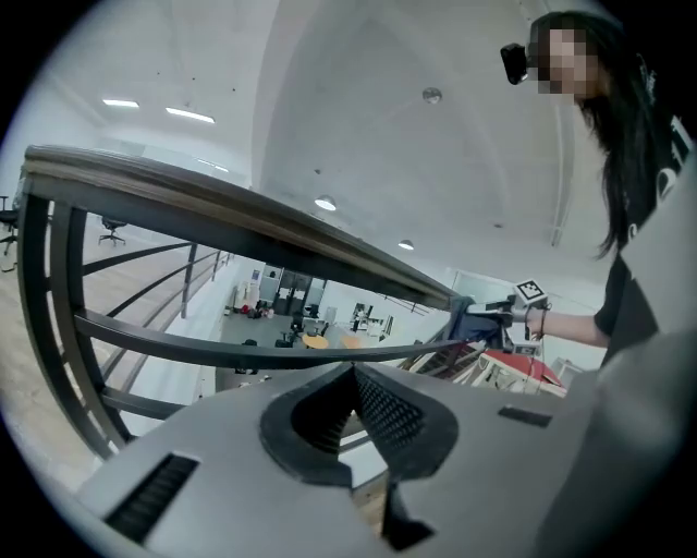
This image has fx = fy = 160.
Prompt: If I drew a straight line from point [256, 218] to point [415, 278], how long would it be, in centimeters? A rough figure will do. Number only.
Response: 37

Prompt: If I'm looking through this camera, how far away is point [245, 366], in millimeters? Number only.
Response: 243

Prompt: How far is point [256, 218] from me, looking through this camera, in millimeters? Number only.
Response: 188

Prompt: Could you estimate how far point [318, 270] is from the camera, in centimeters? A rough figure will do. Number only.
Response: 27

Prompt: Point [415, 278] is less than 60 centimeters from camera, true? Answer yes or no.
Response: yes

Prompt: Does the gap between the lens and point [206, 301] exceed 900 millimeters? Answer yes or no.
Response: yes

